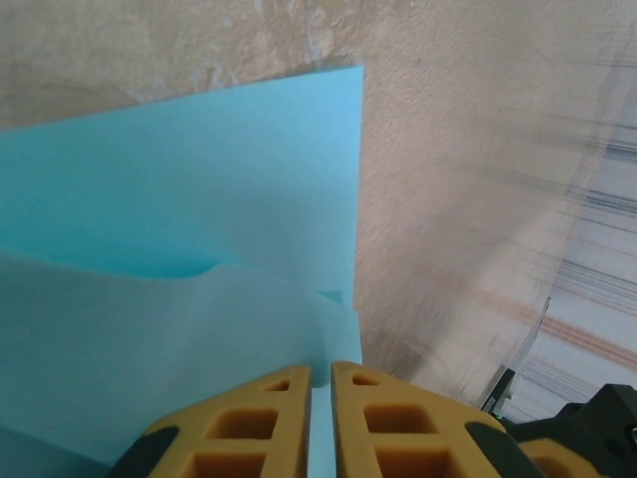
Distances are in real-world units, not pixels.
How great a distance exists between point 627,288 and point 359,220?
65.6 centimetres

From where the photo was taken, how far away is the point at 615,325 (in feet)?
1.96

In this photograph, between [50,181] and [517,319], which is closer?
[50,181]

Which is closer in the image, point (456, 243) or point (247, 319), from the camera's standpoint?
point (247, 319)

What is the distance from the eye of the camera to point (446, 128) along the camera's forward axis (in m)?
0.11

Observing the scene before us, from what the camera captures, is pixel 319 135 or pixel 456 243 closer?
pixel 319 135

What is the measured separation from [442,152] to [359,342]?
0.06 meters

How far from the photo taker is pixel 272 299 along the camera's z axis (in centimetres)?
7.7

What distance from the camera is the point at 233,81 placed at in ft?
0.18

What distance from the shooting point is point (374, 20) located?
0.240 feet

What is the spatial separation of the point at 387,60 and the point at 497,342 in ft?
1.09

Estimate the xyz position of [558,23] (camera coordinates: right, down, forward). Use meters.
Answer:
(0.100, -0.090, 0.162)

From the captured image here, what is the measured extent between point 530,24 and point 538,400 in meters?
0.75

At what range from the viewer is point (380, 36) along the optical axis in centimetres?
7.6

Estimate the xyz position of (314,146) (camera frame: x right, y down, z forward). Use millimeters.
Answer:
(-1, -17, 71)

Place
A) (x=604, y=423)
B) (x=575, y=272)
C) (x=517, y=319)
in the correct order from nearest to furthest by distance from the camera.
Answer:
1. (x=604, y=423)
2. (x=517, y=319)
3. (x=575, y=272)

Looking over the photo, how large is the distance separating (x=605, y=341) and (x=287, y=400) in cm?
72.0

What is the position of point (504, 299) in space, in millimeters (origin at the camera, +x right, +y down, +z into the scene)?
(142, 46, 298)

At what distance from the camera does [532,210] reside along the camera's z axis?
0.26 m

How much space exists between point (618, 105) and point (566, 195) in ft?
0.55

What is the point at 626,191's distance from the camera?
0.54 metres

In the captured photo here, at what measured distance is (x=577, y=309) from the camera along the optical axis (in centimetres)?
62.6

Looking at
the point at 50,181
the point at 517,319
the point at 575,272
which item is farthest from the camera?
the point at 575,272
